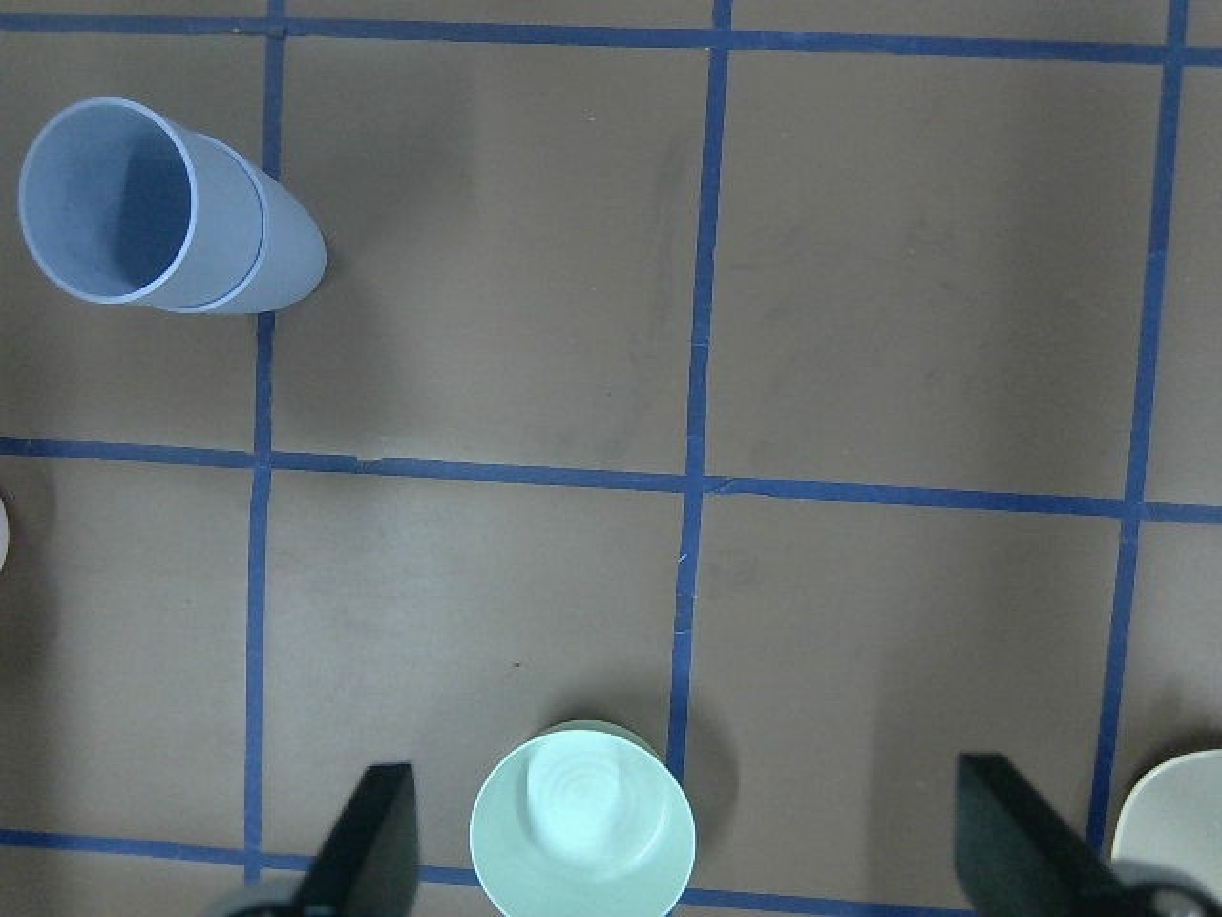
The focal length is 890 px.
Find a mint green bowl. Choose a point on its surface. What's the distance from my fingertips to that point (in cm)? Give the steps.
Where the fingertips would meet: pixel (680, 778), depth ≈ 16.0 cm
Mint green bowl: pixel (583, 826), depth ≈ 50.9 cm
Forward = object depth − fingertip depth = 50.9 − 16.0 = 34.9 cm
Right of the fingertips ≈ -3.0 cm
Down from the fingertips ≈ 15.3 cm
Total distance = √(forward² + right² + down²) = √(34.9² + (-3.0)² + 15.3²) = 38.2 cm
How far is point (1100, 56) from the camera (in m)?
0.460
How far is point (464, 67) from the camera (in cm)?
47.9
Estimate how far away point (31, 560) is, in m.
0.516
